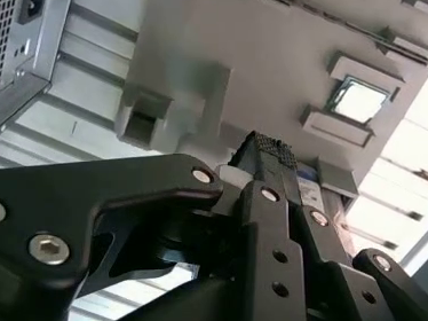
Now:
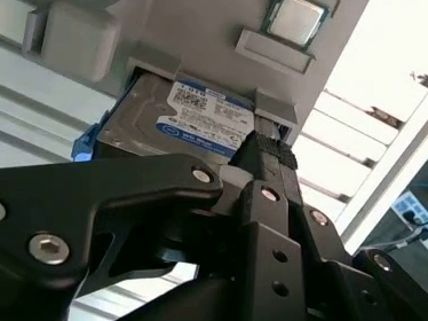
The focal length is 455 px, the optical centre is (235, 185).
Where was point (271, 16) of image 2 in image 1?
[336, 99]
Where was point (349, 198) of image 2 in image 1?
[395, 246]
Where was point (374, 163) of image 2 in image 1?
[420, 216]
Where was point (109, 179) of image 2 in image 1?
on the gripper
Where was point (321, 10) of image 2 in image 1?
[382, 96]
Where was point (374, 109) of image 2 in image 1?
[422, 170]
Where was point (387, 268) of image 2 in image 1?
on the gripper
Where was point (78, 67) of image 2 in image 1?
hidden
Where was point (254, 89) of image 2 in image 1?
[316, 157]
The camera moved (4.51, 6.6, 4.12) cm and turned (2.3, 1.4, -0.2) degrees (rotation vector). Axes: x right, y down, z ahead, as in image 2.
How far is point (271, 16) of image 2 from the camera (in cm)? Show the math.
Match in image 1: (336, 99)
Lens distortion: small
Corrected for the turn = (336, 99) rotated by (-2.3, -1.4, 0.2) degrees = (324, 119)
Shift in y = 119 - 16 = 103 px
Pixels from centre = 119 - 185 = -66 px
Depth = (focal length × move down - pixels from centre × move ahead) / shift = (455 × 6.6 - (-66) × 4.12) / 103 = (3003 - (-271.92)) / 103 = 3274.92 / 103 = 31.8 cm
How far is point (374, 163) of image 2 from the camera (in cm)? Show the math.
Match in image 1: (420, 216)
Lens distortion: small
Corrected for the turn = (420, 216) rotated by (-2.3, -1.4, 0.2) degrees = (408, 235)
Shift in y = 235 - 163 = 72 px
Pixels from centre = 235 - 185 = 50 px
Depth = (focal length × move down - pixels from centre × move ahead) / shift = (455 × 6.6 - 50 × 4.12) / 72 = (3003 - 206) / 72 = 2797 / 72 = 38.8 cm
